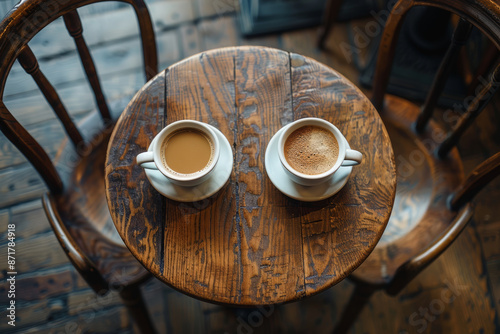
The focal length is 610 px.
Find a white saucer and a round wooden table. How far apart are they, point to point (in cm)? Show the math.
White saucer: at (298, 188), depth ≈ 102.7 cm
Round wooden table: at (249, 203), depth ≈ 104.7 cm
Difference in the image plane ≈ 8.6 cm
Depth difference = 104.7 − 102.7 = 2.0 cm
Straight-line distance = √(difference in the image plane² + depth difference²) = √(8.6² + 2.0²) = 8.8 cm
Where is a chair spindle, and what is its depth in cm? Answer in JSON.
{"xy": [443, 73], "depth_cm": 118.3}
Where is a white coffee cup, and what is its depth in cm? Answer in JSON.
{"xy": [326, 175], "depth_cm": 97.6}
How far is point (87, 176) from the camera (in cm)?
125.9
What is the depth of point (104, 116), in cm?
130.4
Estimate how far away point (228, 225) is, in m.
1.033
